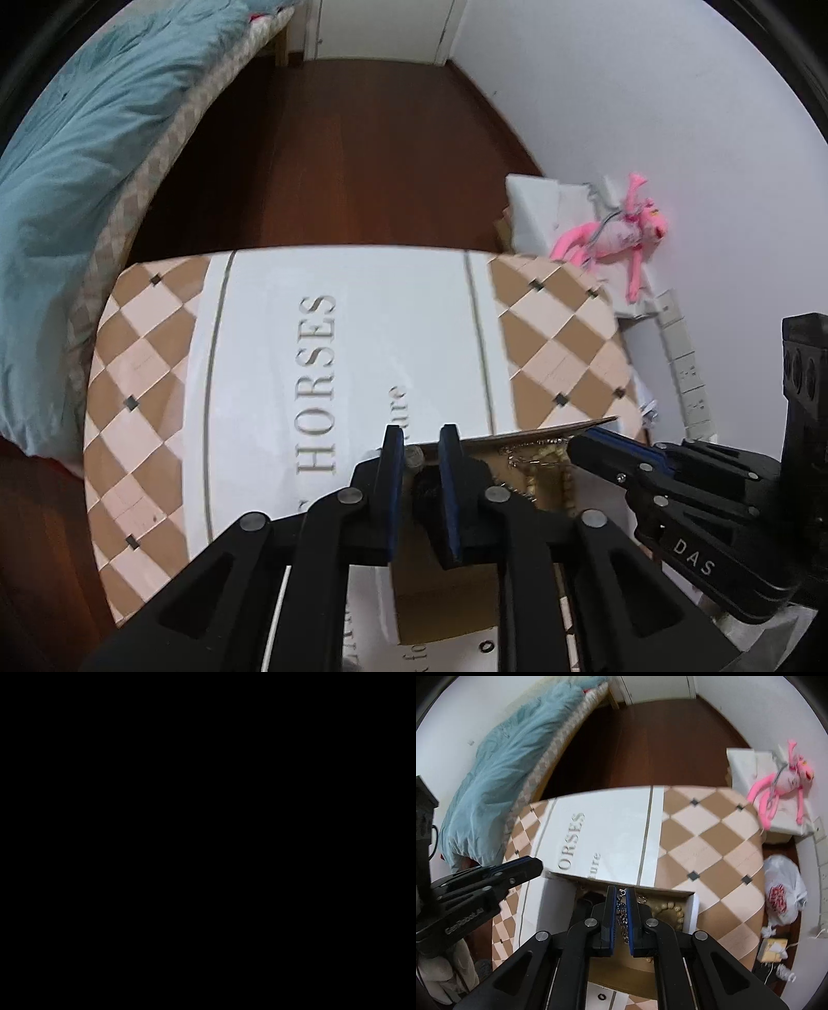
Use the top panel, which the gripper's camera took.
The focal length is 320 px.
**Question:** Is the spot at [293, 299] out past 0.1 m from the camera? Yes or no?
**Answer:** Yes.

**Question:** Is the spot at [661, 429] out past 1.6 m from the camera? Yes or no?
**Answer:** No.

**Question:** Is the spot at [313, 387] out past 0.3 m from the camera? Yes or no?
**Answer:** No.

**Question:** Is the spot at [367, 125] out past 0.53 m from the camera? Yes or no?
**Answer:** Yes.

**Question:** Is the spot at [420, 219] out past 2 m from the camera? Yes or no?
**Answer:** No.

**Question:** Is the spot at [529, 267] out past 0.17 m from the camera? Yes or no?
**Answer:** Yes.

